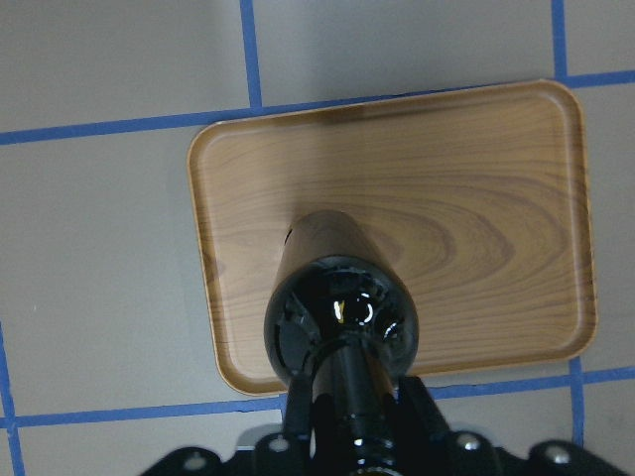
Q: Lateral offset, tool tip to the wooden tray seen at column 477, row 197? A rough figure will do. Tell me briefly.
A: Close to 113 mm right.
Q: Estimate the distance between the camera and the wooden tray seen at column 477, row 197. A rough figure will do. Tell me briefly.
A: About 367 mm from the camera.
